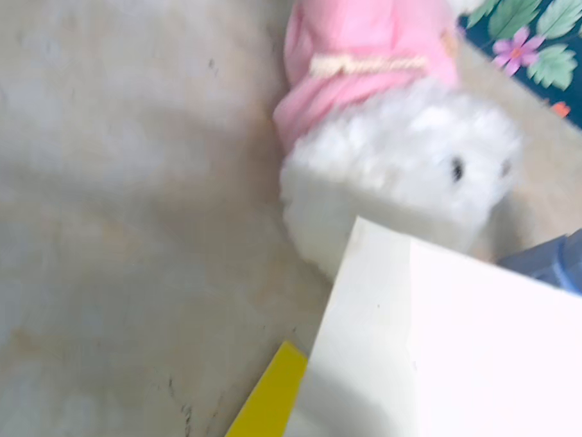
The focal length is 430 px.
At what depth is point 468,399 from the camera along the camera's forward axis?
101 mm

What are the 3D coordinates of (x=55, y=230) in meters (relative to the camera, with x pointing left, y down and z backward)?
(0.101, 0.006, -0.206)

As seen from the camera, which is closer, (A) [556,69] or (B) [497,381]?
(B) [497,381]

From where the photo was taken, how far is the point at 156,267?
0.219 m

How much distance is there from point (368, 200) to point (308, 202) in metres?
0.026

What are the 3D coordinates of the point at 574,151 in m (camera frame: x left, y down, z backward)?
(-0.386, -0.085, -0.545)

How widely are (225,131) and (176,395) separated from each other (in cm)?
14.1

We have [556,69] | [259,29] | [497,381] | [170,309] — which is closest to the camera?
[497,381]

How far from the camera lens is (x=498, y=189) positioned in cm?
21.2

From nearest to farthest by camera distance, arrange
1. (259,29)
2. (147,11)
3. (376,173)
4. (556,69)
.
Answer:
(376,173) → (147,11) → (259,29) → (556,69)

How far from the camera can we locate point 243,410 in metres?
0.212

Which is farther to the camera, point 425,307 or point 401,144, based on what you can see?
point 401,144

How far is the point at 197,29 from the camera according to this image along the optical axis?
0.287 metres

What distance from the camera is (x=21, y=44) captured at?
0.231 metres

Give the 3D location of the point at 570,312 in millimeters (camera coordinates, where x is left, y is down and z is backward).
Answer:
(-78, 24, -109)

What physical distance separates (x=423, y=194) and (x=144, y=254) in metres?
0.135

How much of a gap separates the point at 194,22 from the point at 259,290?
16.2cm

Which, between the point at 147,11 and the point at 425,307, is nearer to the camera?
the point at 425,307

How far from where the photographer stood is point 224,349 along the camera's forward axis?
21.9cm

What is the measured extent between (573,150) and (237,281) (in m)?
0.524

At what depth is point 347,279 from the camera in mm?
114

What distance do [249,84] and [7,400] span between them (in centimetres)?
20.2

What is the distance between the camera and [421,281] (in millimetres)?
114
